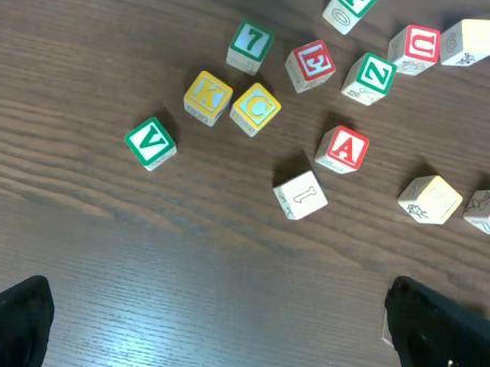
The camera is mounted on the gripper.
Please estimate the fingertips' distance from the yellow cube at <255, 108>. Report lengths in centimetres.
21.0

What is the projected distance from the fingertips to the wooden cube at <431, 200> along the approach direction? Report lengths in centimetres.
17.6

